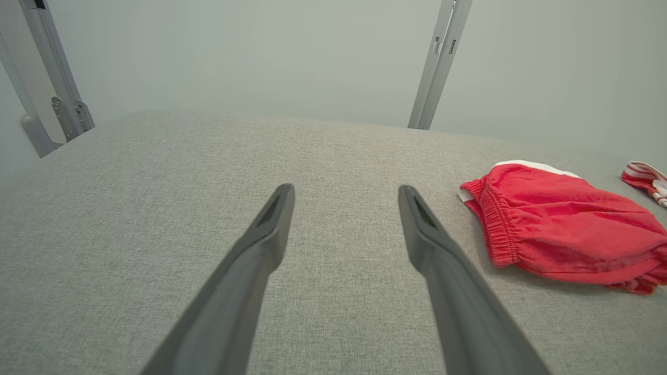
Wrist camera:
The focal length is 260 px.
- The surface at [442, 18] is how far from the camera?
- About 61.8 cm
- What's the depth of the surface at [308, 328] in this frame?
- About 17.9 cm
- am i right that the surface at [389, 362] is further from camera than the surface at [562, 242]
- No
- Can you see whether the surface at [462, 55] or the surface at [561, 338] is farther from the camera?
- The surface at [462, 55]
